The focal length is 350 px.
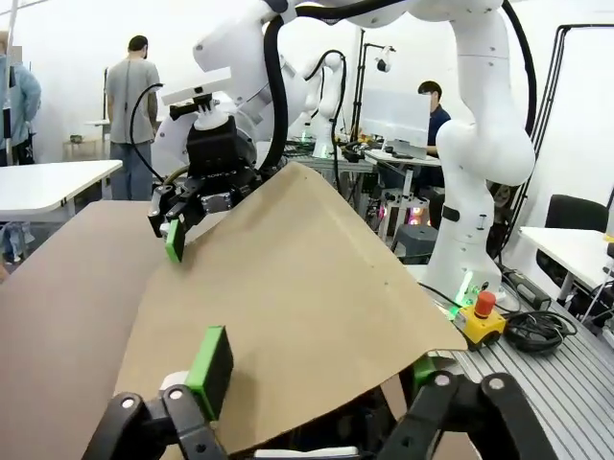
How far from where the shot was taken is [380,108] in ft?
7.978

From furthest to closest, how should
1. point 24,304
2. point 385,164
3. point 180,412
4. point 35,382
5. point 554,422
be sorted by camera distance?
1. point 385,164
2. point 554,422
3. point 24,304
4. point 35,382
5. point 180,412

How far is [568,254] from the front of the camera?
824 millimetres

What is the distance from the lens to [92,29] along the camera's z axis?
9.739 ft

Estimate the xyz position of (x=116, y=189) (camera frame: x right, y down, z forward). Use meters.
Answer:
(-1.580, -0.379, 2.555)

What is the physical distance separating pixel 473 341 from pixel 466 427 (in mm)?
574

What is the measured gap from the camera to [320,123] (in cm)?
234.6

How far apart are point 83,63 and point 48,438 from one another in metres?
4.370

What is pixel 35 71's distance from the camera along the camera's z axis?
2.987 meters

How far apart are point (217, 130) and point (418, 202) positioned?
7.715 feet

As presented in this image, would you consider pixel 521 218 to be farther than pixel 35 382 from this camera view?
Yes

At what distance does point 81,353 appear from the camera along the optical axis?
1.011ft

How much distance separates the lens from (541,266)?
50.76 inches

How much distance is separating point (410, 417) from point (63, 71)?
4.665 meters

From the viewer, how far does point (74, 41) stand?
2.977 m

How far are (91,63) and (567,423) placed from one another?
465.2cm

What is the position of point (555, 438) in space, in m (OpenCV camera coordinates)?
(0.393, 0.323, 0.380)

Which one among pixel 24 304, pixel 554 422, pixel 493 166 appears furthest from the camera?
pixel 493 166

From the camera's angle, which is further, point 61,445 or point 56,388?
point 56,388

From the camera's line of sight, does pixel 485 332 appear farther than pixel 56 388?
Yes

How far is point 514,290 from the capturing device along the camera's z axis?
0.779 m

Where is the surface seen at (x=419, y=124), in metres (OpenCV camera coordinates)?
(0.755, -0.752, 2.192)

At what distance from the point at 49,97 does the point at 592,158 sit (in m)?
5.410
